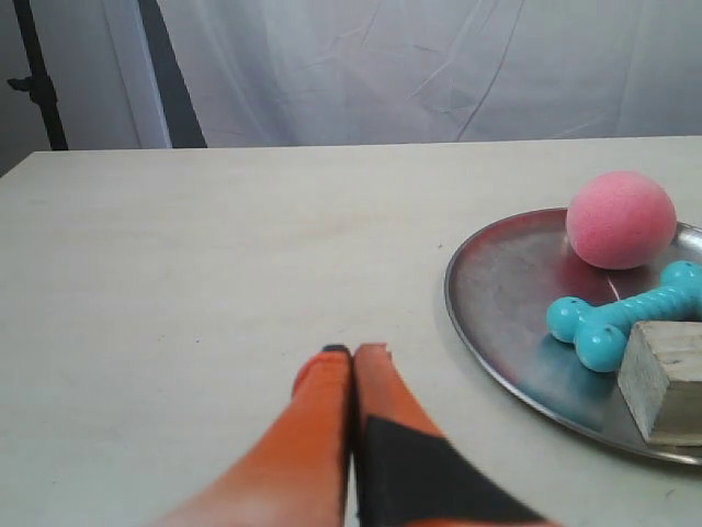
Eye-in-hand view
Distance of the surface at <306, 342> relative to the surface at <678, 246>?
approximately 32.7 centimeters

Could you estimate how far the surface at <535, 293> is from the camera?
approximately 42.2 centimeters

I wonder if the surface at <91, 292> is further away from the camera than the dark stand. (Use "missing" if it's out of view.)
no

